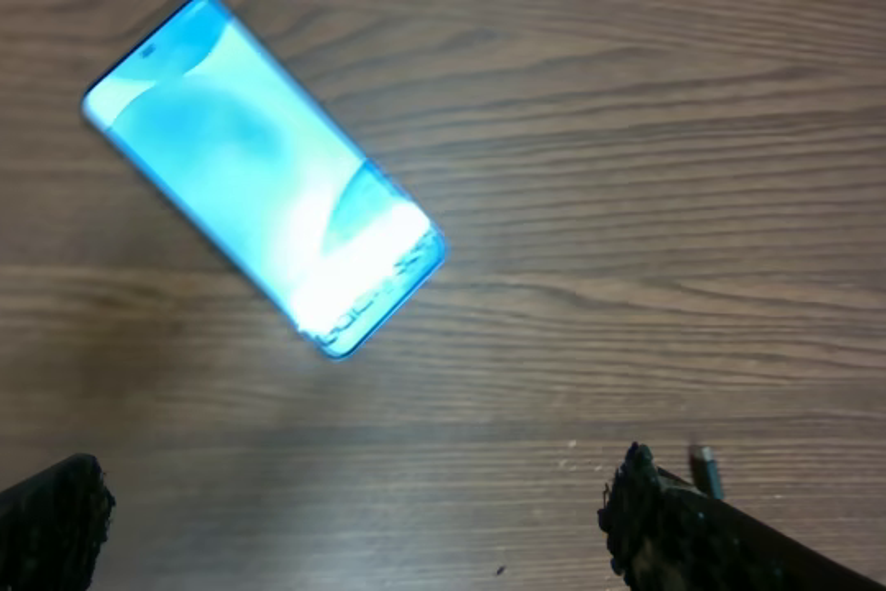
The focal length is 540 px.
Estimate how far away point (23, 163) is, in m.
0.222
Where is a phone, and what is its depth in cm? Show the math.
Pixel: (199, 107)
Edge pixels: (138, 45), (398, 305)
Apparent size = sqrt((398 - 138)^2 + (305 - 45)^2) = 368 px
Physical size ≈ 15.5 cm
Depth = focal length * physical size / apparent size = 540 * 15.5 / 368 = 22.7 cm
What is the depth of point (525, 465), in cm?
26.3
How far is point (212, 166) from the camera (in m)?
0.226
